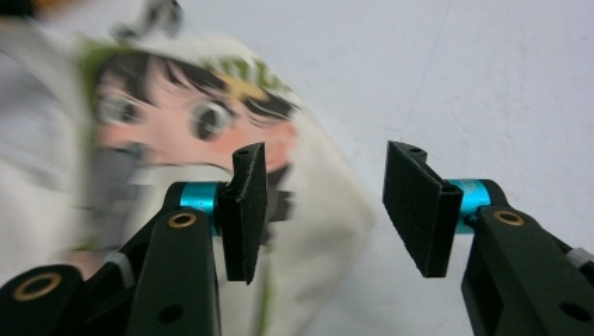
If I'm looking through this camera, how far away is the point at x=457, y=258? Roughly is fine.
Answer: The camera is 140mm from the point at x=457, y=258.
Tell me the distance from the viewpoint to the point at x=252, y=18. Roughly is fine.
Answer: Estimated at 319mm.
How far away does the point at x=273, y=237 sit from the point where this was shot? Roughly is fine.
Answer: It's roughly 161mm from the lens.
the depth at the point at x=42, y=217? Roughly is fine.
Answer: About 183mm.
